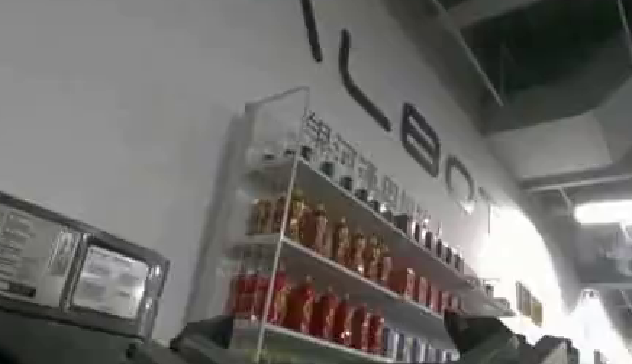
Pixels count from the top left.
Prompt: What's the range from the camera to the point at [568, 270]?
(1) 7.01 meters (2) 11.09 meters
Response: 1

Prompt: Is the point at [161, 74] or the point at [567, 203] the nearer one?
(1) the point at [161, 74] (2) the point at [567, 203]
Response: 1

Prompt: Depth to the point at [261, 38], please.
(1) 2.40 meters (2) 22.16 meters (3) 5.04 meters (4) 10.56 meters
Response: 1

Prompt: From the camera, how far is the point at [157, 29]?
(1) 1.92 meters (2) 2.81 meters
Response: 1

Prompt: How far away does the point at [560, 234] sit from the point where this was shot?
(1) 11.21 meters (2) 6.88 meters
Response: 2

Prompt: What's the camera's distance to the point at [270, 93]?
(1) 3.88 meters (2) 10.26 meters (3) 2.39 meters (4) 6.31 meters
Response: 3

Prompt: Estimate how far the point at [568, 270] lies from the point at [270, 93] in the physical scene.
(1) 13.23 meters (2) 6.35 meters (3) 3.05 meters (4) 1.46 meters
Response: 2

Prompt: How far from the point at [161, 74] is the point at [560, 234]?
(1) 12.81 meters (2) 3.40 meters (3) 1.75 meters (4) 6.60 meters
Response: 4

